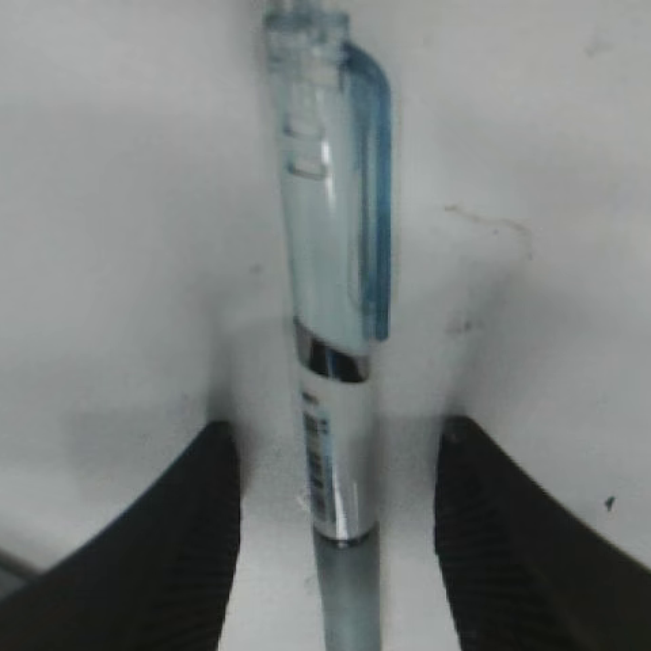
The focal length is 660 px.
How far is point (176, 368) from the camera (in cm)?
11.1
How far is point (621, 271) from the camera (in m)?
0.105
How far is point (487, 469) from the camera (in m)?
0.096
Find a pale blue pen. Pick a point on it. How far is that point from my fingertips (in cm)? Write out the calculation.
Where the fingertips would meet: pixel (332, 438), depth ≈ 12.1 cm
Pale blue pen: pixel (331, 94), depth ≈ 8.4 cm
Ahead = object depth - fingertip depth = 8.4 - 12.1 = -3.7 cm
Right of the fingertips ≈ 0.0 cm
Down from the fingertips ≈ -5.1 cm
Distance = √(ahead² + right² + down²) = √((-3.7)² + 0.0² + (-5.1)²) = 6.3 cm
